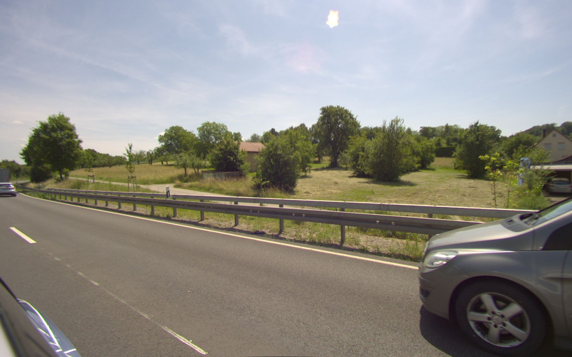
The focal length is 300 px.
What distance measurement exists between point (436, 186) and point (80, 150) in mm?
51747

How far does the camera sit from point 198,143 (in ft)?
260

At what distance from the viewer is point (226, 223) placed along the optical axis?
1102 cm

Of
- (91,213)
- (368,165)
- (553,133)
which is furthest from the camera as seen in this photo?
(553,133)

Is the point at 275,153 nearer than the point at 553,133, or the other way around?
the point at 275,153

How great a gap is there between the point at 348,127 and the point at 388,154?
32092 mm

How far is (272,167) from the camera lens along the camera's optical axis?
28.8m

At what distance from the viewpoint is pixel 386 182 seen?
36.9 meters

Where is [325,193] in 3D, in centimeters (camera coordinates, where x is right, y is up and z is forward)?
(420, -148, 2813)

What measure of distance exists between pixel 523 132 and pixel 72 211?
239 feet

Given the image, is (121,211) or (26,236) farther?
(121,211)

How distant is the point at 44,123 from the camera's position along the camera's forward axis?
44.2 metres

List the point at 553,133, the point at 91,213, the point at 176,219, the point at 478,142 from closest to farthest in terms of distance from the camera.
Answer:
the point at 176,219 < the point at 91,213 < the point at 478,142 < the point at 553,133

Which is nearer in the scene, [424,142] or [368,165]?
[368,165]

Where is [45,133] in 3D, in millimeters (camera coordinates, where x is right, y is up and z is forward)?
(-35430, 6405, 44529)

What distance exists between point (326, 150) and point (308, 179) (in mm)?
27985

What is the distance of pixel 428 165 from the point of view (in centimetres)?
6489

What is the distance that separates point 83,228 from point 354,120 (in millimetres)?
69645

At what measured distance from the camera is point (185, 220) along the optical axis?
11442 mm

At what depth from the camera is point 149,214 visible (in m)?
14.0

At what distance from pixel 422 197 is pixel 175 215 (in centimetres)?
2026

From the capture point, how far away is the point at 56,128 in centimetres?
4454

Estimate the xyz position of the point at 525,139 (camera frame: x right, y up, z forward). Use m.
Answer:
(46.88, 7.04, 57.03)
